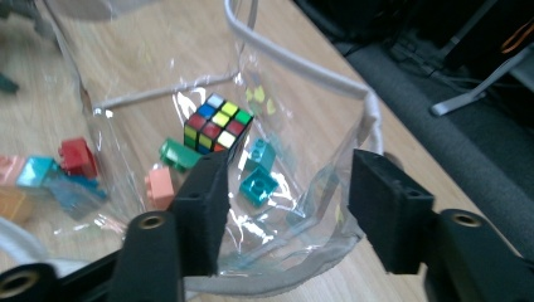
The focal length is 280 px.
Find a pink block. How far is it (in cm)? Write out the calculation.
Location: (158, 180)
Edges: (148, 191), (175, 186)
Span in pixels = sqrt((175 - 148)^2 + (191 - 186)^2) = 27 px
Physical span: about 2.6 cm
Distance = focal length * physical span / span in pixels = 280 * 2.6 / 27 = 27.0 cm
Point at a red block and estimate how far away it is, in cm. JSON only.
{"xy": [78, 165], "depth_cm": 26.0}
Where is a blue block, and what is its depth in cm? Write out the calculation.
Location: (258, 185)
Edges: (247, 176), (269, 197)
Span in pixels = sqrt((269 - 247)^2 + (197 - 176)^2) = 30 px
Physical span: about 3.4 cm
Distance = focal length * physical span / span in pixels = 280 * 3.4 / 30 = 31.7 cm
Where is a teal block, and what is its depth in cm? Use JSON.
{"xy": [262, 154], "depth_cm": 31.6}
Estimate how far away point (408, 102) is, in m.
1.549
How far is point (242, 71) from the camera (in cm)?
42.0
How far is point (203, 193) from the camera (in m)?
0.073
